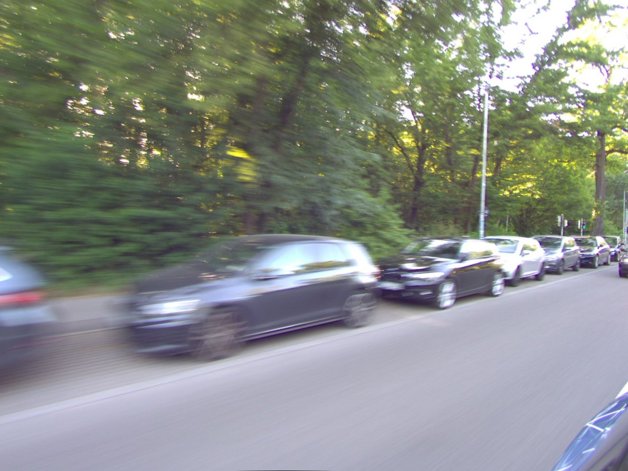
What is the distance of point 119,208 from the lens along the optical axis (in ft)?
28.4

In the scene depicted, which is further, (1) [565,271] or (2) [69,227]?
(1) [565,271]

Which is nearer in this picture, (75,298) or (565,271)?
(75,298)

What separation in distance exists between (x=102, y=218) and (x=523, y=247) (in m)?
11.7

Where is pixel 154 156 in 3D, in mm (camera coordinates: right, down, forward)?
(-3782, -1817, 8986)

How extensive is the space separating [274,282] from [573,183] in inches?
1925

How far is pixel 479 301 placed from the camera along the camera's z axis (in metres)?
9.00

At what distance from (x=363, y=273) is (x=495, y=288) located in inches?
237

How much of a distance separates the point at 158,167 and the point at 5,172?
115 inches

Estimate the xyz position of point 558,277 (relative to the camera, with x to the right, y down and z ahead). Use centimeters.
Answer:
(845, 140, 1423)

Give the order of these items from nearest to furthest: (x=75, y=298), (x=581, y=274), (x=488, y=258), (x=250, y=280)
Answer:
1. (x=250, y=280)
2. (x=75, y=298)
3. (x=488, y=258)
4. (x=581, y=274)

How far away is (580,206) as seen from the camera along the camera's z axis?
4697 centimetres

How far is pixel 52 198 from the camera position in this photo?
7.54m

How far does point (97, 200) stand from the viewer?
806 centimetres

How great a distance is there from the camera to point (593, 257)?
19.1 metres

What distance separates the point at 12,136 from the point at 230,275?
913 centimetres

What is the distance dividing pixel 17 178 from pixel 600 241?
23815 mm

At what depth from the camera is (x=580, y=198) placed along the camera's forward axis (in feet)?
144

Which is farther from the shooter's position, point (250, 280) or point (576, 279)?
point (576, 279)

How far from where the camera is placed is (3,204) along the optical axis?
25.7 ft

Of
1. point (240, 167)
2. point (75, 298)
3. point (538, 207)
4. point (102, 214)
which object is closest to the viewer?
point (75, 298)

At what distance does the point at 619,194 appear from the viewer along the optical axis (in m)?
69.3

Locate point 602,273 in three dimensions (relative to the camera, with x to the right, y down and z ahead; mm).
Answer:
(11049, 1407, 15881)
